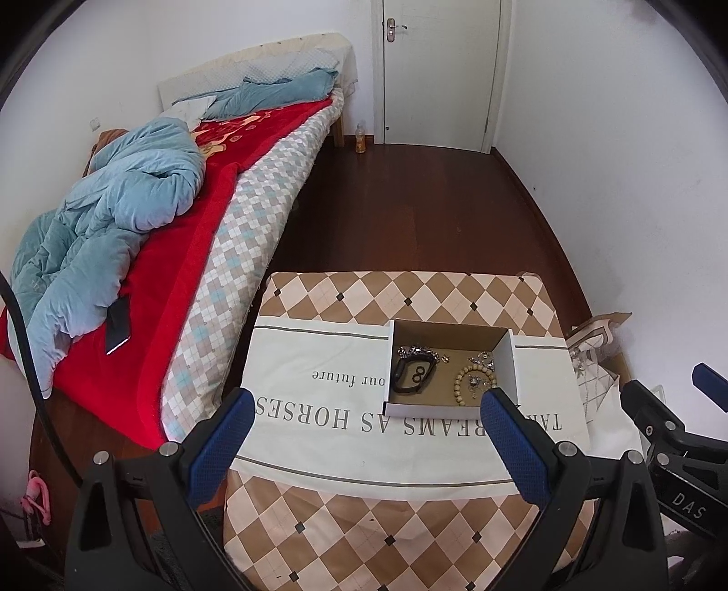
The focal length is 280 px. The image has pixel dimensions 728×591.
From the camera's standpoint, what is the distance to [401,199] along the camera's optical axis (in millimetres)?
1444

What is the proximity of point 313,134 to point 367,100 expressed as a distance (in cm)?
102.1

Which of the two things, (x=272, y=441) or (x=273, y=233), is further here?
(x=273, y=233)

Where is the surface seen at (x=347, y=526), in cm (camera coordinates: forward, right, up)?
(28.4, -2.5, -28.7)

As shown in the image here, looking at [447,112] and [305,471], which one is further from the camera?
[447,112]

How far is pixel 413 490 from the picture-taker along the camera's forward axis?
1.024 feet

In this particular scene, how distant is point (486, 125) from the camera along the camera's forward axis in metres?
1.68

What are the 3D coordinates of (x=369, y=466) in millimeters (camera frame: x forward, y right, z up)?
(334, 4, -214)

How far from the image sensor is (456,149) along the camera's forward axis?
6.198 ft

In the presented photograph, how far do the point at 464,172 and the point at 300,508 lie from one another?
76.84 inches

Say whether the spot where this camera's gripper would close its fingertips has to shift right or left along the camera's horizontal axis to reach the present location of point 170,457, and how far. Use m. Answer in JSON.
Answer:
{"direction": "left", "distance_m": 0.059}

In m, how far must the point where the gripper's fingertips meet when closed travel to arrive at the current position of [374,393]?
0.28

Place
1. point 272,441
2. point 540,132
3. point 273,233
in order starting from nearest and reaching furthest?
point 272,441, point 273,233, point 540,132

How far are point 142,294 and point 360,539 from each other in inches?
23.30

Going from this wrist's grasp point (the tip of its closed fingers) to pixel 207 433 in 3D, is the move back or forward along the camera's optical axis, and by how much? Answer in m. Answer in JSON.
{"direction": "back", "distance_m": 0.055}

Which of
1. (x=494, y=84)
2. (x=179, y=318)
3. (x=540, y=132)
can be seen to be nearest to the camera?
(x=179, y=318)

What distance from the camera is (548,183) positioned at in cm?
116.7

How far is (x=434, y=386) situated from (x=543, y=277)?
105.4 centimetres

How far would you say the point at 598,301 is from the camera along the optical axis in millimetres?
846

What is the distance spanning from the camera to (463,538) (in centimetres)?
26.4

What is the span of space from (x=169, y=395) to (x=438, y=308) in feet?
1.61

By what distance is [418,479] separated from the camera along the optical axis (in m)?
0.32

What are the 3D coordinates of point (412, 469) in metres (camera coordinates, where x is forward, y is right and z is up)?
(0.329, 0.062, -0.219)

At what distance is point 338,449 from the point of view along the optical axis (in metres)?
0.35

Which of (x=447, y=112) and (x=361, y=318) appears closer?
(x=361, y=318)

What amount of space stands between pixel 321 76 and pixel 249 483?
6.466 ft

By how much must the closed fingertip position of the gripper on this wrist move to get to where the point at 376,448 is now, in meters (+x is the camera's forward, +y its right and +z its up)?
(0.219, 0.014, -0.158)
